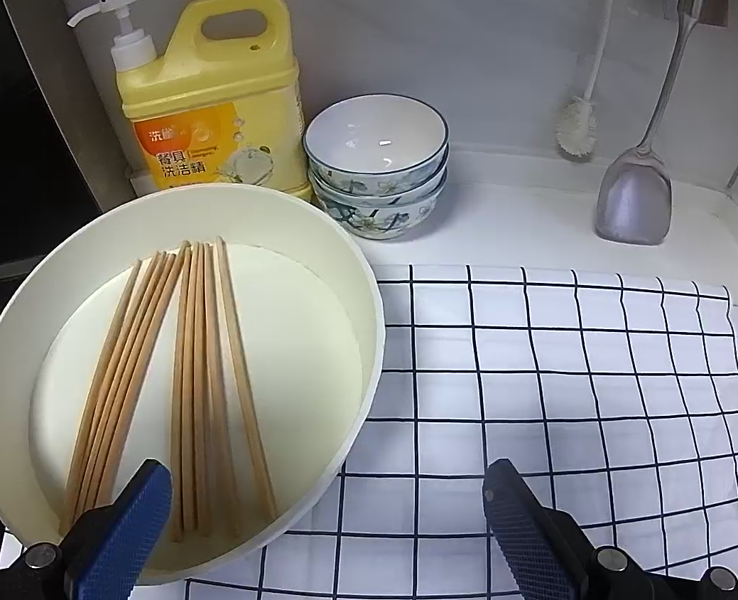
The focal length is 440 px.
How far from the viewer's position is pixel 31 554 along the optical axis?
0.056 m

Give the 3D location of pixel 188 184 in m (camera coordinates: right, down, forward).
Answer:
(-0.149, -0.101, 0.339)

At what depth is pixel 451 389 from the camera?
0.300 metres

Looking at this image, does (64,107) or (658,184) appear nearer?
(64,107)

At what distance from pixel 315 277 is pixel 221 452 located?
148 millimetres

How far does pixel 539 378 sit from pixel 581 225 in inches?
8.02

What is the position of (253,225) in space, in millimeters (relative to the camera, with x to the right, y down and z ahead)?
(-90, -61, 339)

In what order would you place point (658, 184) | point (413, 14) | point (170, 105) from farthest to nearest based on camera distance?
point (658, 184), point (413, 14), point (170, 105)

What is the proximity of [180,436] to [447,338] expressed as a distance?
0.202 meters

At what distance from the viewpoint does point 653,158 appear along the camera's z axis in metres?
0.351

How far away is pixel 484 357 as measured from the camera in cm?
31.7

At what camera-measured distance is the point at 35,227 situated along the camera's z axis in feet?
1.165

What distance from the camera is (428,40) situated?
339mm

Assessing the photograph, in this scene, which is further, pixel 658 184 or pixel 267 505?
pixel 658 184

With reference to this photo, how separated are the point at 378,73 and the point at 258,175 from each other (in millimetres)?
146

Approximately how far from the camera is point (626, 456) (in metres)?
0.266

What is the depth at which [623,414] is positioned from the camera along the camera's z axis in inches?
11.27

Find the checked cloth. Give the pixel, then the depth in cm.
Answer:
(573, 443), 27.3 cm
